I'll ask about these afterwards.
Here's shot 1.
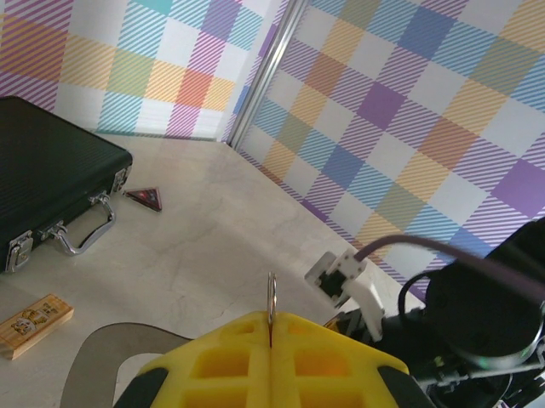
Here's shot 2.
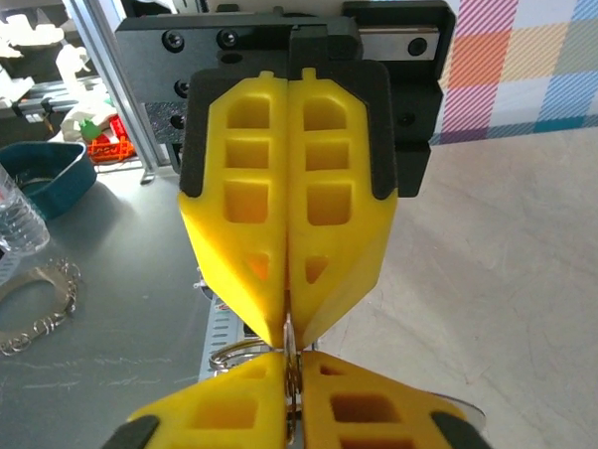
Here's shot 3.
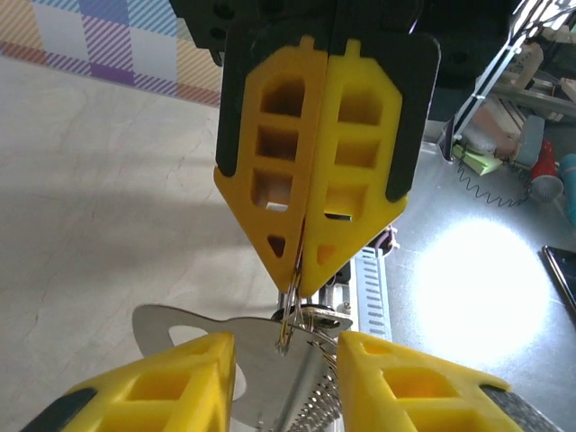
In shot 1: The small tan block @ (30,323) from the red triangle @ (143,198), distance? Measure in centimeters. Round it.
Straight line: 28 centimetres.
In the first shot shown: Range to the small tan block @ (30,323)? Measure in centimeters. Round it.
29 centimetres or so.
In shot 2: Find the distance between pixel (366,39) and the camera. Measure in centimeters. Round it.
Roughly 13 centimetres from the viewpoint.
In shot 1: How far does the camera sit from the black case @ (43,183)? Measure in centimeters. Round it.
Approximately 37 centimetres.
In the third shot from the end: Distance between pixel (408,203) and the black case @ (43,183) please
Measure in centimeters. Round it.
It's about 72 centimetres.
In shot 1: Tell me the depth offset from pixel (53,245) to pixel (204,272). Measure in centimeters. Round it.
About 9 centimetres further away.
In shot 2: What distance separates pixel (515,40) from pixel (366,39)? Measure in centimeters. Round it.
It's about 65 centimetres.
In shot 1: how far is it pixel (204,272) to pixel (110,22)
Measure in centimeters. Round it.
About 48 centimetres.
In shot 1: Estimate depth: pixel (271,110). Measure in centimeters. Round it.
Looks like 98 centimetres.
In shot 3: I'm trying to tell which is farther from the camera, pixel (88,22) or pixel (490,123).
Farther: pixel (490,123)
